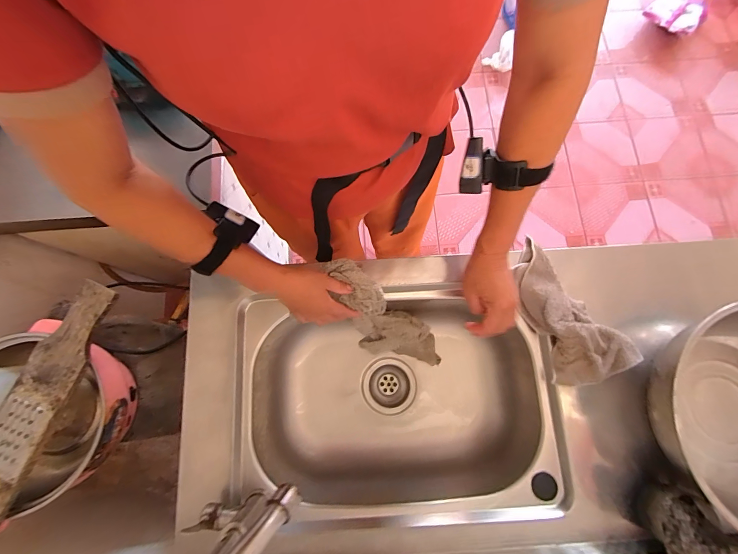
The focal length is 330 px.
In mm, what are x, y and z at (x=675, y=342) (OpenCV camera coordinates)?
(450, 97, 481)

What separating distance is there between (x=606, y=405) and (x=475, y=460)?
0.26m

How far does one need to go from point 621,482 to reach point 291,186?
0.66 m

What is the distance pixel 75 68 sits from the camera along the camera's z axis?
0.20m

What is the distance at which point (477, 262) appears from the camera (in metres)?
0.47

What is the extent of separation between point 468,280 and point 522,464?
0.36 metres

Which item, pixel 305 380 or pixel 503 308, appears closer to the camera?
pixel 503 308

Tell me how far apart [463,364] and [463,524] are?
0.27 metres

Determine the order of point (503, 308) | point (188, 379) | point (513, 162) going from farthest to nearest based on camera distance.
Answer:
point (188, 379) > point (503, 308) > point (513, 162)

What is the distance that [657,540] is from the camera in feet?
1.50

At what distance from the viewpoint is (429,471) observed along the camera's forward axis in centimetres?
63.0

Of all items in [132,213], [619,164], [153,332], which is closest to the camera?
[132,213]

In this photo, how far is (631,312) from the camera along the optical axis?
0.55 metres

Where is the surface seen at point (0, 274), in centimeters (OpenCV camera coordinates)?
(-72.8, -0.4, 64.7)

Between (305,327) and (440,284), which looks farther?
(305,327)

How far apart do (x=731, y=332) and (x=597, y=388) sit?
213mm

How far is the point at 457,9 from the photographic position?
0.19m

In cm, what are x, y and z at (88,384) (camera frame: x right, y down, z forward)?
(-45.4, 17.4, 53.1)

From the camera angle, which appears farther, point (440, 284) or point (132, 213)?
point (440, 284)

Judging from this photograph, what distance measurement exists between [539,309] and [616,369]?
14.5 centimetres

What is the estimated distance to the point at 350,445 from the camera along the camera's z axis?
0.65 meters

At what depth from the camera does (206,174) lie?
0.59 metres

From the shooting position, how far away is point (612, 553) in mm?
458
